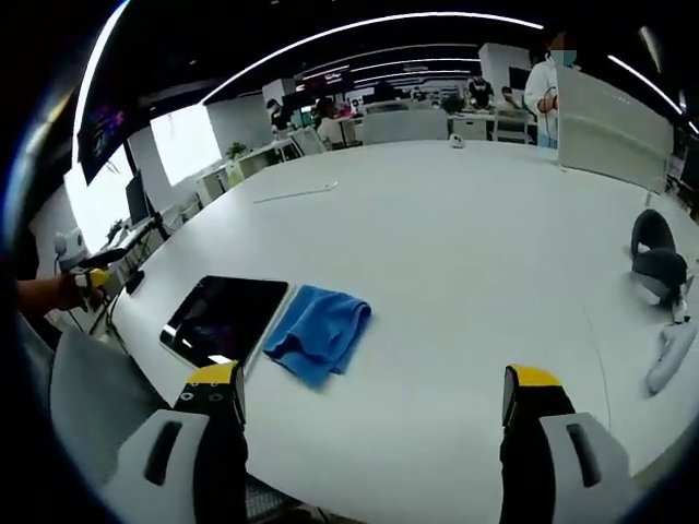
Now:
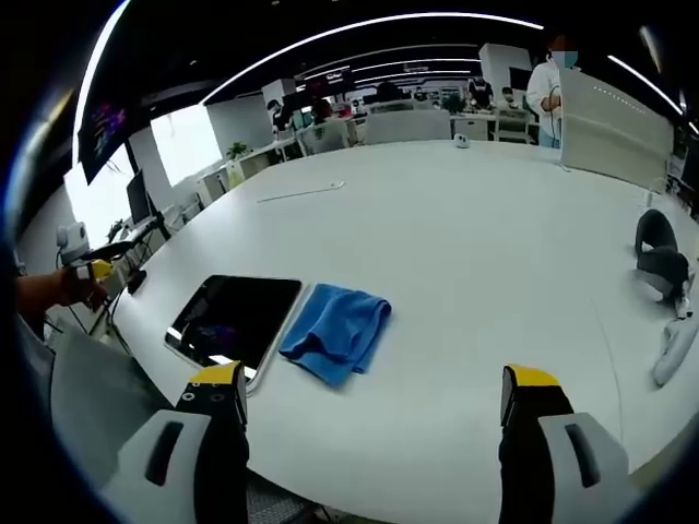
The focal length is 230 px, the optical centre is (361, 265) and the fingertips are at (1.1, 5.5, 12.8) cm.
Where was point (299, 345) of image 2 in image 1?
[280, 345]
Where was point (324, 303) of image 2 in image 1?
[306, 305]
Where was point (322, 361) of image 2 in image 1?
[301, 361]
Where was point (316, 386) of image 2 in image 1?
[296, 386]
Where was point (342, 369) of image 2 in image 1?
[320, 369]
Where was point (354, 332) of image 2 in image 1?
[334, 333]
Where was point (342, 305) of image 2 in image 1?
[323, 306]
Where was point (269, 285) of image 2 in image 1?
[259, 286]
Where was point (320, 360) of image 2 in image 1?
[299, 360]
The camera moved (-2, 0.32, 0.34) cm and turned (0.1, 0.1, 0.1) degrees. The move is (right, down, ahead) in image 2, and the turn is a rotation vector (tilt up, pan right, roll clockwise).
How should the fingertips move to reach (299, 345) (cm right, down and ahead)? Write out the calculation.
In image 1: (280, 345)
Lens distortion: too large to triangulate
Depth: about 19.9 cm
Right of the camera: about -5.7 cm
Down from the camera: about 7.4 cm
From the fingertips = (right, down, depth) - fingertips = (-5.7, 7.4, 19.9) - (1.1, 5.5, 12.8) = (-6.8, 1.9, 7.1) cm
Between the fingers? no
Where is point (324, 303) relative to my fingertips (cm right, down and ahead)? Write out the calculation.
In image 1: (306, 305)
Lens distortion: too large to triangulate
Depth: about 25.4 cm
Right of the camera: about -4.2 cm
Down from the camera: about 4.3 cm
From the fingertips = (right, down, depth) - fingertips = (-4.2, 4.3, 25.4) - (1.1, 5.5, 12.8) = (-5.3, -1.2, 12.6) cm
Between the fingers? no
